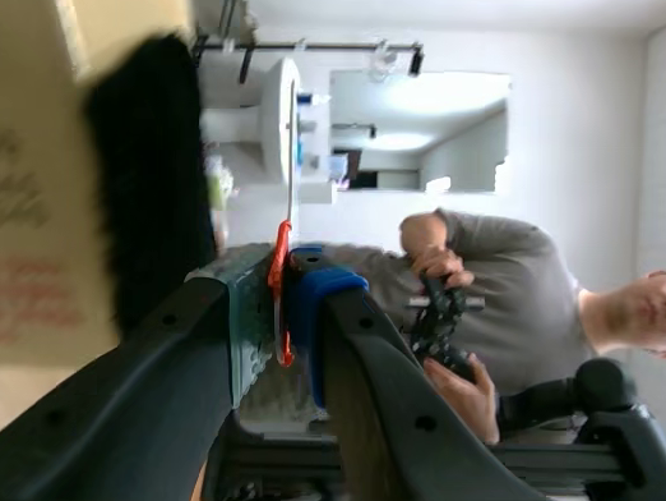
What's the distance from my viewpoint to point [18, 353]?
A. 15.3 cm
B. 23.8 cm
A
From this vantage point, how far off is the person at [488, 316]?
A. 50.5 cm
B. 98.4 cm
B
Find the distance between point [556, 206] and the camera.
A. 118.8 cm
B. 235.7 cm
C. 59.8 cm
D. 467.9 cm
B
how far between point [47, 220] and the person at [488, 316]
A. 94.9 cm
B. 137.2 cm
A
